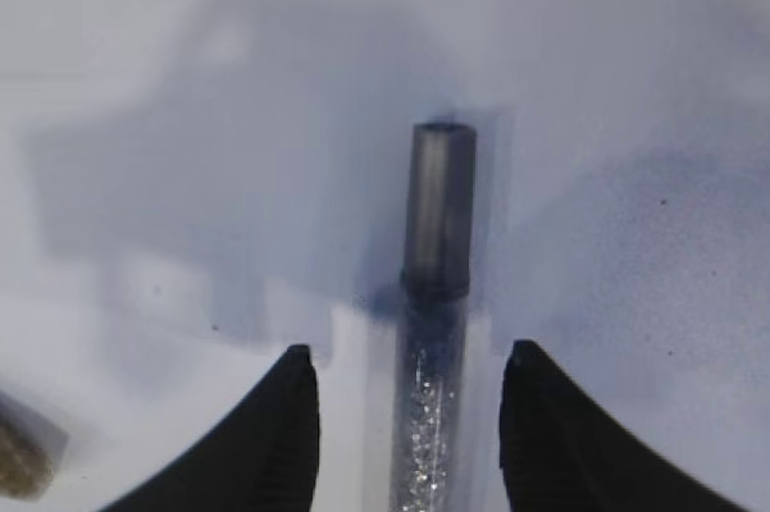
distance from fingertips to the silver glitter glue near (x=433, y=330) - 0.3 inches.
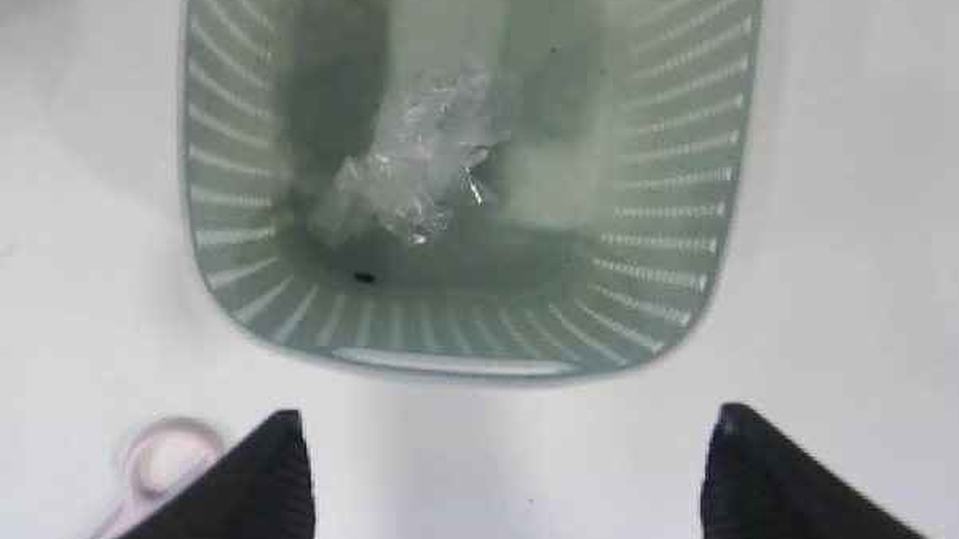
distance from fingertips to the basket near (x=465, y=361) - 4.5 inches.
